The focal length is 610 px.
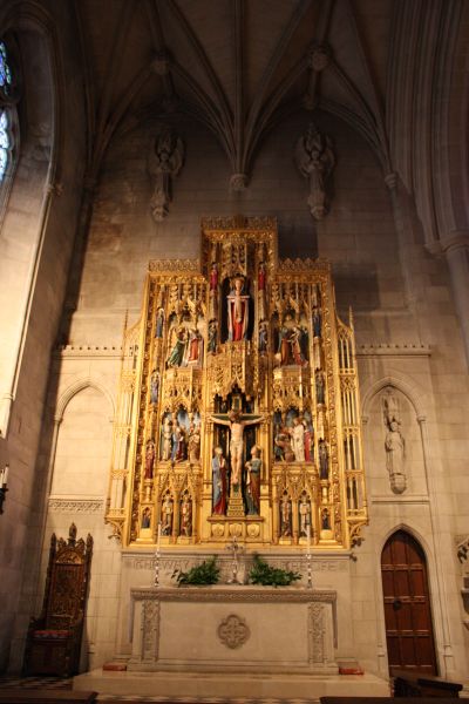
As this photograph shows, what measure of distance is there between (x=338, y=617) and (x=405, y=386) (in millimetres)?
4871

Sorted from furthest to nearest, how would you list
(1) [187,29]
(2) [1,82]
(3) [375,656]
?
(1) [187,29]
(2) [1,82]
(3) [375,656]

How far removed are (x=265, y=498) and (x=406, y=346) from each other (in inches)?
180

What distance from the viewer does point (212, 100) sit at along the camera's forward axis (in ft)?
52.6

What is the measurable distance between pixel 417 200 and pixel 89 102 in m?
8.64

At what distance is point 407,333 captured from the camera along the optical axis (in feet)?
44.1

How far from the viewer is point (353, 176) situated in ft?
51.8

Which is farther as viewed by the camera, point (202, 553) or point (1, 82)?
point (1, 82)

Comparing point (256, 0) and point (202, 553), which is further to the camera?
point (256, 0)

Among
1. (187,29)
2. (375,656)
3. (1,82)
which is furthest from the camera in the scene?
(187,29)

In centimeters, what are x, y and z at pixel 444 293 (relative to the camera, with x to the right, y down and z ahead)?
(472, -130, 1363)

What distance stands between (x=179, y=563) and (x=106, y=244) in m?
8.03

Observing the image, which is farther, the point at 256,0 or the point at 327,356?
the point at 256,0

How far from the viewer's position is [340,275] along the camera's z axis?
567 inches

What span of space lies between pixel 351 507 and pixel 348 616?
5.91 ft

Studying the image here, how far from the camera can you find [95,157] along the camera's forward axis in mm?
15945

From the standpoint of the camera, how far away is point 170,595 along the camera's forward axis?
8680mm

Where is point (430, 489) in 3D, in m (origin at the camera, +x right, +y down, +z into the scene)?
(3.81, 2.67, 11.77)

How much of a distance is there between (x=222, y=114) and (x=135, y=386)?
8.20 m

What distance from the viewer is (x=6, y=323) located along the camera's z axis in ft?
39.0

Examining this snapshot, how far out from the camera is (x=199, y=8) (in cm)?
1472

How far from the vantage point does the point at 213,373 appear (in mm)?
11992

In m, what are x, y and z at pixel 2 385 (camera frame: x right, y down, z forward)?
(-4.29, 0.62, 11.26)
